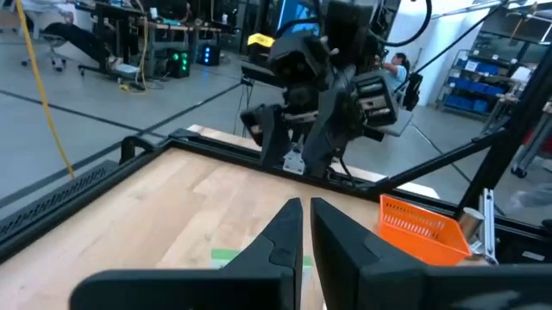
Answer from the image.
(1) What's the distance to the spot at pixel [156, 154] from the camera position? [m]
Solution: Roughly 0.621 m.
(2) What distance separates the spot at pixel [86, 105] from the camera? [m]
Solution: Somewhere near 2.943 m.
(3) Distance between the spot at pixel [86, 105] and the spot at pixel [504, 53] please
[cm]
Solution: They're about 612.2 cm apart.
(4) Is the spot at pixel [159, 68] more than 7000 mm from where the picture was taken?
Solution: no
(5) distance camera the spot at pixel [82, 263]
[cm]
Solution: Around 34.8 cm.
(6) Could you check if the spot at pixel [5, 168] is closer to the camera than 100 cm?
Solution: no
